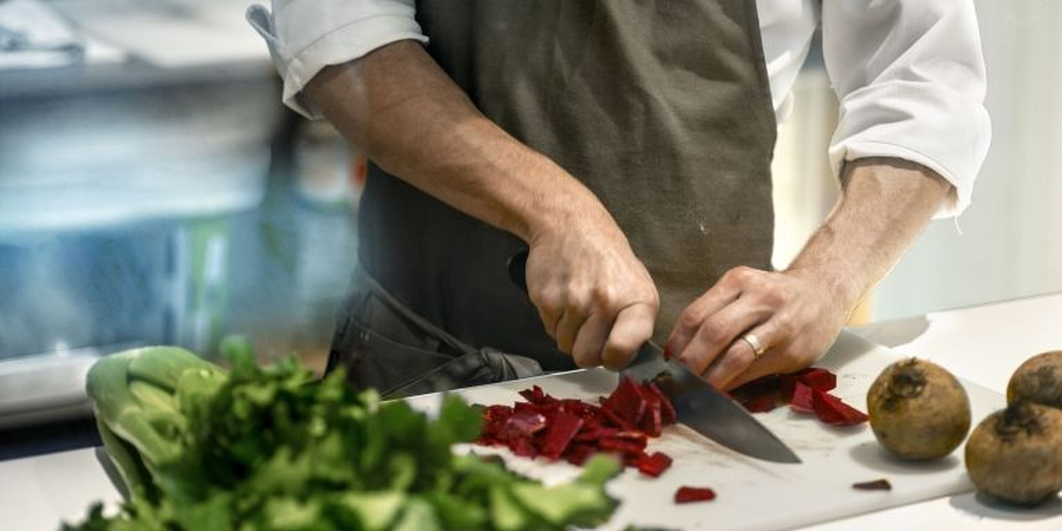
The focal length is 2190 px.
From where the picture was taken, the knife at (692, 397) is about 5.3 feet away.
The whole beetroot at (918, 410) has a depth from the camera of 5.0 feet.
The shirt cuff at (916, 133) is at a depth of 6.2 feet.
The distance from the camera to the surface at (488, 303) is 6.3 feet.
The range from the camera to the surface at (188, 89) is 5.9 feet.
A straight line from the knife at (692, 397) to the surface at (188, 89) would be 1.6 feet long.
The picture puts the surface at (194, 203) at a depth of 5.9 feet.
